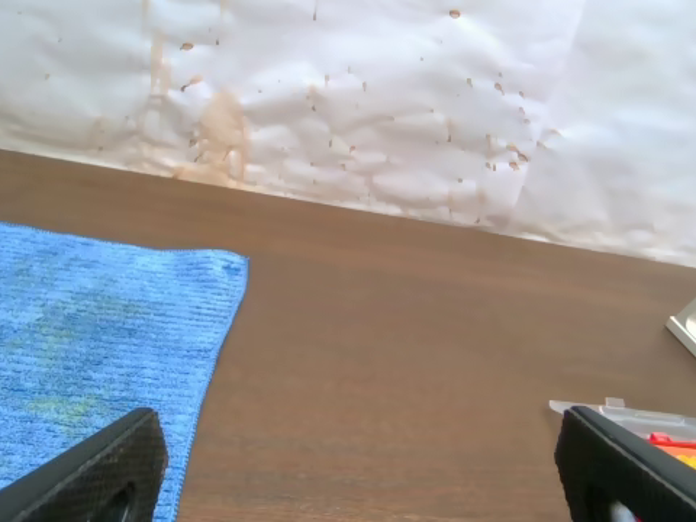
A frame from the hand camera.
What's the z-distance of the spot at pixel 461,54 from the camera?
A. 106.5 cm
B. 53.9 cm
B

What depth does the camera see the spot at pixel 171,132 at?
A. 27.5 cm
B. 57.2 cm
B

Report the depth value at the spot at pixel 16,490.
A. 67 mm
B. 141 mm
A

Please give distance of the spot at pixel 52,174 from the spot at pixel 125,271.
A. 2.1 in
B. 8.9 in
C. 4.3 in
B

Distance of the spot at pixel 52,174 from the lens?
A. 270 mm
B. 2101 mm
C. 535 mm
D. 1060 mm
C

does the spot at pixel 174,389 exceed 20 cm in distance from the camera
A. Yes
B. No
A

